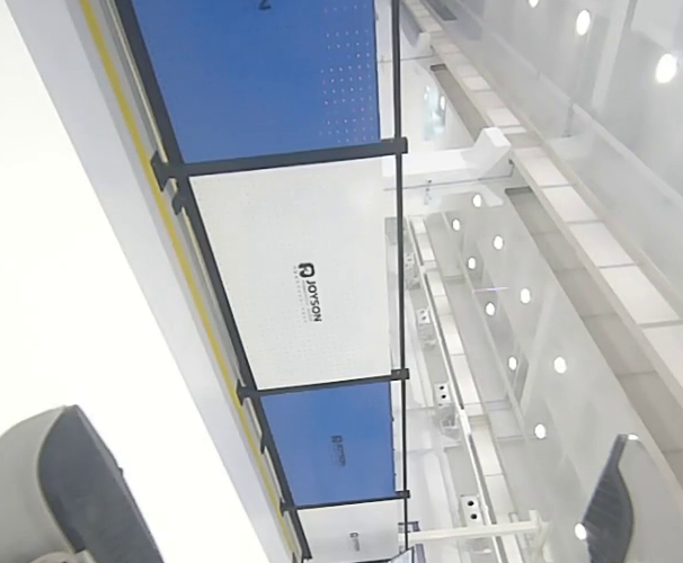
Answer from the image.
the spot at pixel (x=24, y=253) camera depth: 30.1 centimeters
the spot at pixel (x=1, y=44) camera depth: 31.2 centimeters
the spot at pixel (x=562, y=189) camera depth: 495.7 centimeters
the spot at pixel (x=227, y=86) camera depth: 166.4 centimeters
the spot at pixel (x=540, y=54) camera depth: 550.5 centimeters
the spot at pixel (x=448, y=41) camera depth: 702.0 centimeters
